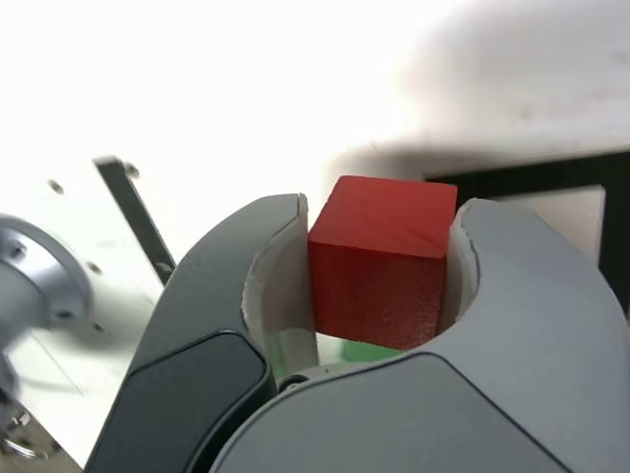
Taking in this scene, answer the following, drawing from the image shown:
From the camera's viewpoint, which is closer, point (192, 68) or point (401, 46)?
point (401, 46)

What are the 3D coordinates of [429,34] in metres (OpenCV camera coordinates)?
(0.048, -0.085, 0.175)

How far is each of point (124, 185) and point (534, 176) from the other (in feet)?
0.76

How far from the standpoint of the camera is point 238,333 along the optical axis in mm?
74

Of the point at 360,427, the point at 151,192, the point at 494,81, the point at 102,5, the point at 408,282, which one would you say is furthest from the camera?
the point at 151,192

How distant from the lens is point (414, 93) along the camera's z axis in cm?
18.8

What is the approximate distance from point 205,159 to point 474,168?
14.2 cm

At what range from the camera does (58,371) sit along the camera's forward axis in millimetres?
403

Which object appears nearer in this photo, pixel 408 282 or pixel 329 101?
pixel 408 282

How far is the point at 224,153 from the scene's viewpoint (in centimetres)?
22.7

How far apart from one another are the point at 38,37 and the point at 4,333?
191 mm

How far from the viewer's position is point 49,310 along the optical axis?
0.31m

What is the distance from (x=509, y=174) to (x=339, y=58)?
0.10 m

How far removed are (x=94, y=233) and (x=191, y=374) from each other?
0.838ft

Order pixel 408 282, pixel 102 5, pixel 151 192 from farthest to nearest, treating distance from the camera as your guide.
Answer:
pixel 151 192 → pixel 102 5 → pixel 408 282

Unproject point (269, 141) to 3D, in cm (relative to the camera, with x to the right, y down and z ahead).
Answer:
(-2.4, -5.0, 21.8)

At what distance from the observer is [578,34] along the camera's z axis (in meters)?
0.16

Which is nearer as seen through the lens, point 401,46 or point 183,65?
point 401,46

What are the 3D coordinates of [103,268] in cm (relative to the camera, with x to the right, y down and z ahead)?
(-15.6, 2.4, 30.2)

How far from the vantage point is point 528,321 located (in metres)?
0.07

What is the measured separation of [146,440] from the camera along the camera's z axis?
0.197 feet

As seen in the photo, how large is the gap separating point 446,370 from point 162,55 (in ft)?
0.67

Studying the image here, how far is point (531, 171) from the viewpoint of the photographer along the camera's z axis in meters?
0.20
